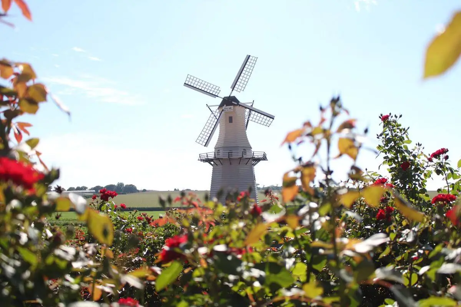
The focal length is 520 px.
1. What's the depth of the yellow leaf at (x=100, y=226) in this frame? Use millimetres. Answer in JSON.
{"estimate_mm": 626}
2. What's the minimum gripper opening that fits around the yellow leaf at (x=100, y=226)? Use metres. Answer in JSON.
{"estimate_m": 0.03}
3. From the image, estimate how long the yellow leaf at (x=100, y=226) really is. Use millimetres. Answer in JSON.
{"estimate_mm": 50}
